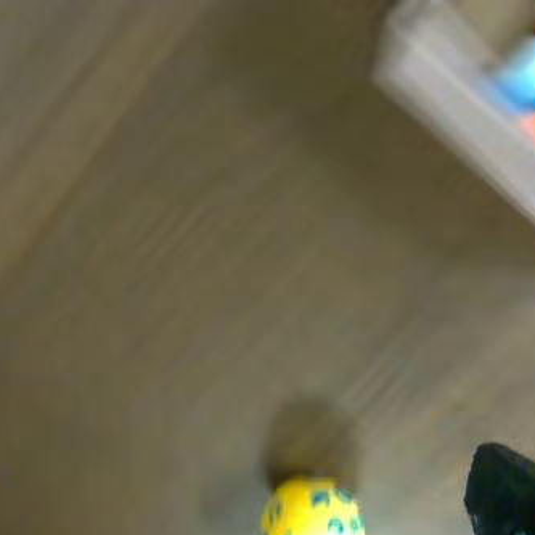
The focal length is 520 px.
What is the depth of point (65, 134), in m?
0.36
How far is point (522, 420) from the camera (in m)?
0.33
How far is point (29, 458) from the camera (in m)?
0.41
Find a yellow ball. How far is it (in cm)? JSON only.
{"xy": [312, 524], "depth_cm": 31.4}
